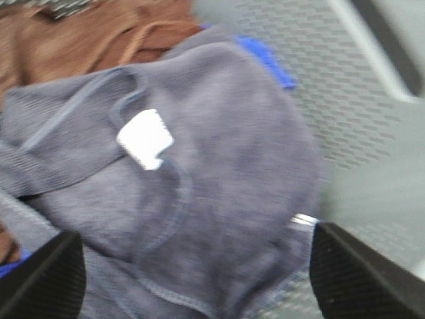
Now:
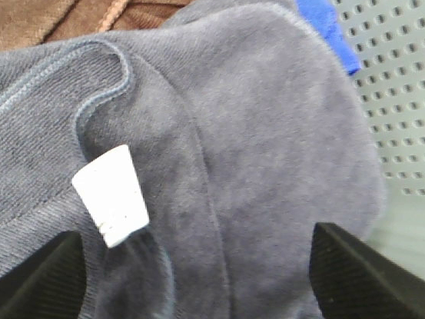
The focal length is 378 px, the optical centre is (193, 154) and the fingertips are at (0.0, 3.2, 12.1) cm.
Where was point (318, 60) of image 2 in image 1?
[259, 74]
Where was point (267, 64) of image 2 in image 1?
[226, 79]
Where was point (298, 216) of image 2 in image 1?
[263, 179]
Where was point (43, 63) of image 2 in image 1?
[90, 83]
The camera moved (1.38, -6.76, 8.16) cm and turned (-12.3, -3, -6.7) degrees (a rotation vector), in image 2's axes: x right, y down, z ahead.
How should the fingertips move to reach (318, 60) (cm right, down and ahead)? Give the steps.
In image 1: (259, 74)
Lens distortion: small
With the camera's turn undone = (259, 74) rotated by (12.3, 3, 6.7) degrees = (300, -7)
Parallax in y = -7 - 60 = -67 px
Pixels from centre = -7 - 154 = -161 px
Depth = (focal length · move down - pixels from centre · move ahead) / parallax = (378 · (-6.76) - (-161) · 8.16) / (-67) = (-2555.28 - (-1313.76)) / (-67) = -1241.52 / (-67) = 18.5 cm
Right of the camera = (x - centre x) · depth / focal length = (318 - 193) · 18.5 / 378 = 6.1 cm
Down from the camera = (y - centre y) · depth / focal length = (60 - 154) · 18.5 / 378 = -4.6 cm
Offset = (right, down, depth) - fingertips = (6.1, -4.6, 18.5) - (0.0, 3.2, 12.1) = (6.1, -7.8, 6.4) cm
Between the fingers? no
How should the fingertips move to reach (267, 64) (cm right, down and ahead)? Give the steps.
In image 1: (226, 79)
Lens distortion: small
With the camera's turn undone = (226, 79) rotated by (12.3, 3, 6.7) degrees = (263, -5)
Parallax in y = -5 - 64 = -69 px
Pixels from centre = -5 - 154 = -159 px
Depth = (focal length · move down - pixels from centre · move ahead) / parallax = (378 · (-6.76) - (-159) · 8.16) / (-69) = (-2555.28 - (-1297.44)) / (-69) = -1257.84 / (-69) = 18.2 cm
Right of the camera = (x - centre x) · depth / focal length = (267 - 193) · 18.2 / 378 = 3.6 cm
Down from the camera = (y - centre y) · depth / focal length = (64 - 154) · 18.2 / 378 = -4.3 cm
Offset = (right, down, depth) - fingertips = (3.6, -4.3, 18.2) - (0.0, 3.2, 12.1) = (3.6, -7.5, 6.1) cm
Between the fingers? no
